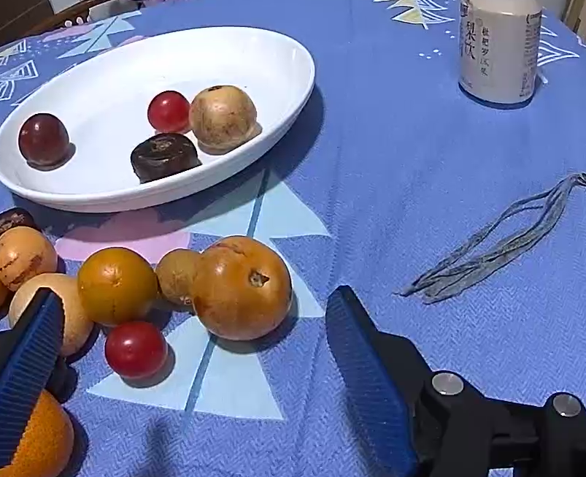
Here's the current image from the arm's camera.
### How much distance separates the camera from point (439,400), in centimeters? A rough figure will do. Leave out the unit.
8

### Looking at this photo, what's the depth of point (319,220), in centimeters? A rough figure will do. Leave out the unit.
25

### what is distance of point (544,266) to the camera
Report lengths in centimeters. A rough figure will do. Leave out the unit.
20

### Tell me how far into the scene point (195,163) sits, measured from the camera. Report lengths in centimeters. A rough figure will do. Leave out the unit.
26

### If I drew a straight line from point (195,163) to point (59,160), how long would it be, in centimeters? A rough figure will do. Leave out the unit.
13

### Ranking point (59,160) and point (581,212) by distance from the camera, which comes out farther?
point (59,160)

